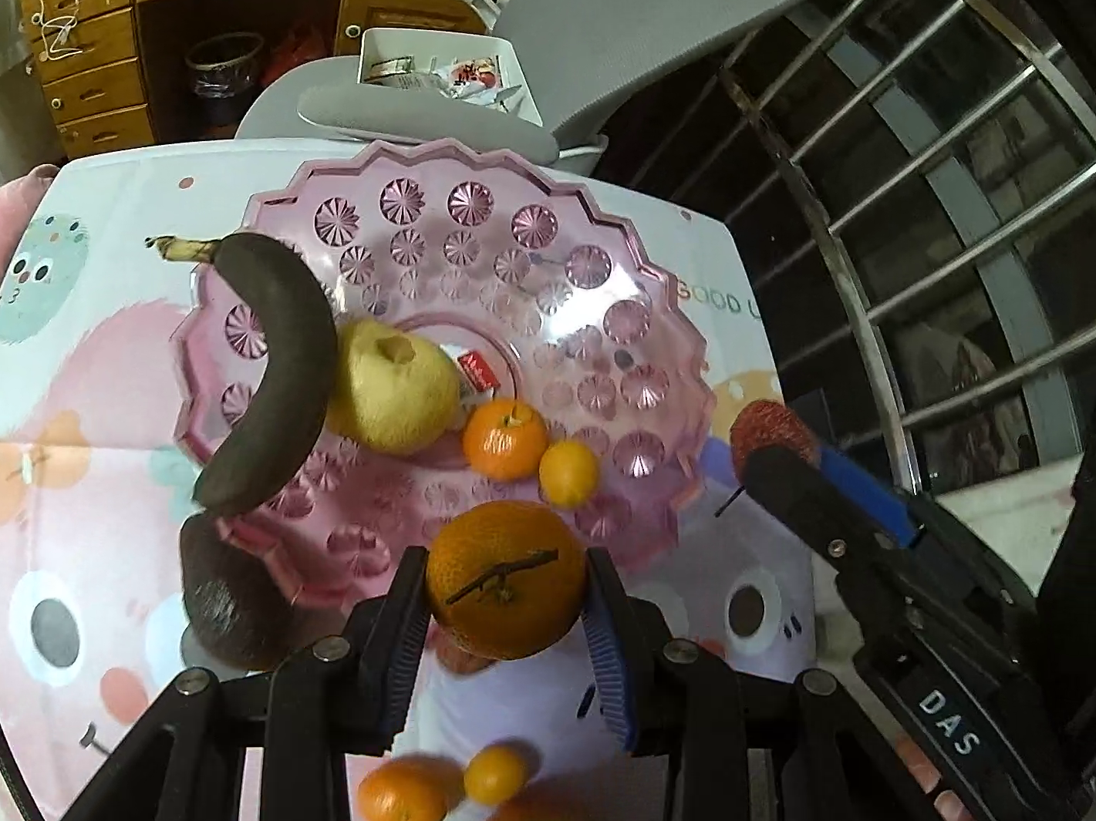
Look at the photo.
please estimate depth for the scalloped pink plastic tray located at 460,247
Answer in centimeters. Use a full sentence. The camera is separated from the scalloped pink plastic tray located at 460,247 by 28.2 cm.
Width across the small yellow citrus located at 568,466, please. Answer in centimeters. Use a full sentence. The span of the small yellow citrus located at 568,466 from edge to edge is 3.0 cm.
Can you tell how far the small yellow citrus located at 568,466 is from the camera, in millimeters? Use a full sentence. The small yellow citrus located at 568,466 is at a depth of 230 mm.
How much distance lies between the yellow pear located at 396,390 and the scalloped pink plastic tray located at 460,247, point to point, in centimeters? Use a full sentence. A straight line from the yellow pear located at 396,390 to the scalloped pink plastic tray located at 460,247 would be 13.1 cm long.
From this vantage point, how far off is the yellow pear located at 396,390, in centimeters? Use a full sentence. The yellow pear located at 396,390 has a depth from the camera of 20.0 cm.
